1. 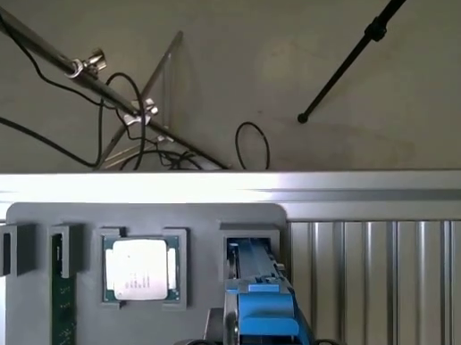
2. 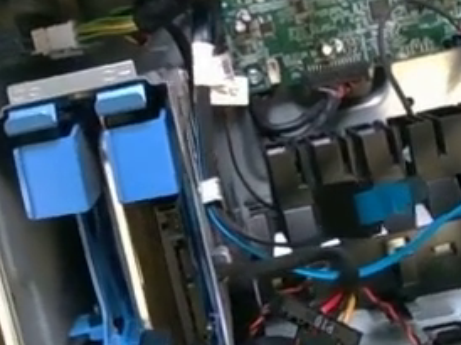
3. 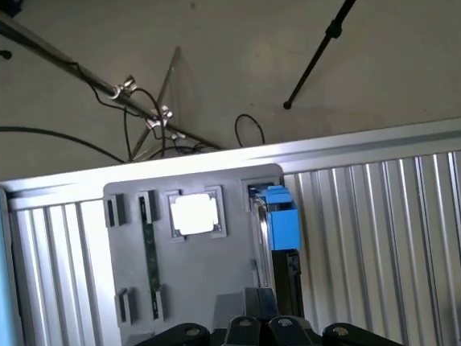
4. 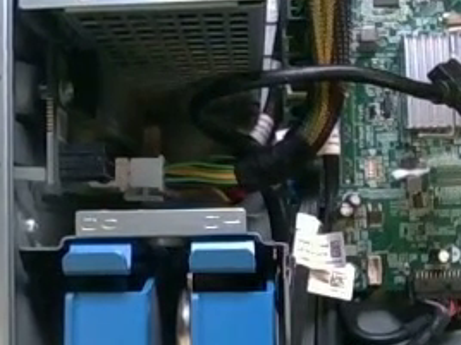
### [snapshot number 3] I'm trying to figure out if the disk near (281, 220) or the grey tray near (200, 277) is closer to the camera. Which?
the disk

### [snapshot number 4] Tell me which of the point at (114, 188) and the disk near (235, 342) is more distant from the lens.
the point at (114, 188)

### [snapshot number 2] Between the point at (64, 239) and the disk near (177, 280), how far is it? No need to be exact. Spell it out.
eight centimetres

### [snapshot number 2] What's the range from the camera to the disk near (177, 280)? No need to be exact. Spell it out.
twenty-four centimetres

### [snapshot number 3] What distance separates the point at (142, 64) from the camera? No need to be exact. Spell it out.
one hundred twenty centimetres

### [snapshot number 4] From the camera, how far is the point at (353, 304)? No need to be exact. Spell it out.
thirty-one centimetres

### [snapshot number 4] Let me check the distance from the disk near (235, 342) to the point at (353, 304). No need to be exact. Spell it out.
fifteen centimetres

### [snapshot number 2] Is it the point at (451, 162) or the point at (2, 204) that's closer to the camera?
the point at (2, 204)

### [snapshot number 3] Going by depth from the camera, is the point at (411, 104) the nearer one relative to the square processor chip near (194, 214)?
no

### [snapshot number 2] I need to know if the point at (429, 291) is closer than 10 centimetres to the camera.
no

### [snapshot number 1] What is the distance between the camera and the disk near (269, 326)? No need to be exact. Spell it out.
ten centimetres

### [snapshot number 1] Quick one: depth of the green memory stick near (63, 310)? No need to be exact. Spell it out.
twenty-four centimetres

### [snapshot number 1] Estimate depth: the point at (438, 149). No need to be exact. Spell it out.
one hundred eight centimetres

